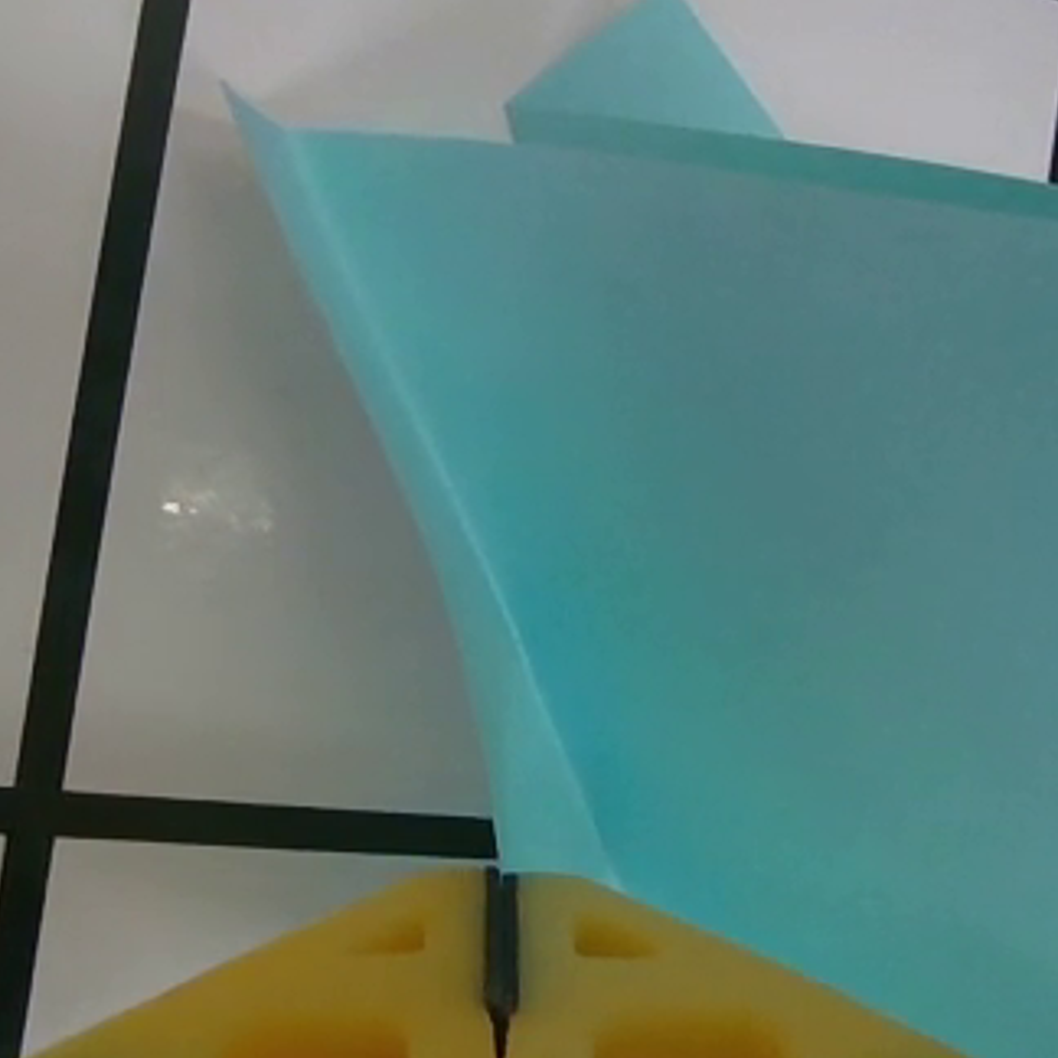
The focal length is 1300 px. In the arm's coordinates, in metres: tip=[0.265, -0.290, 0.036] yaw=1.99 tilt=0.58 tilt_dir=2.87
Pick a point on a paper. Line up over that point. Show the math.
Paper: at (886, 511)
Going straight down, the gripper lands at: (380, 828)
Error right in the picture ≈ 0.048 m
Error up in the picture ≈ 0.030 m
Picture right, in the arm's axes = (cos(yaw), sin(yaw)) = (cos(1.99), sin(1.99)) = (-0.407, 0.913)
Picture up, in the arm's axes = (-sin(yaw), cos(yaw)) = (-0.913, -0.407)
Move = error right · picture right + error up · picture up = 0.048 · (-0.407, 0.913) + 0.030 · (-0.913, -0.407) = (-0.047, 0.032) m
New position = tip + move = (0.265, -0.290) + (-0.047, 0.032) = (0.218, -0.258) m
Length of the move = √((-0.047)² + 0.032²) = 0.057 m
Lined up to begin with (within 0.02 m)? 0.057 ≥ 0.02, so no
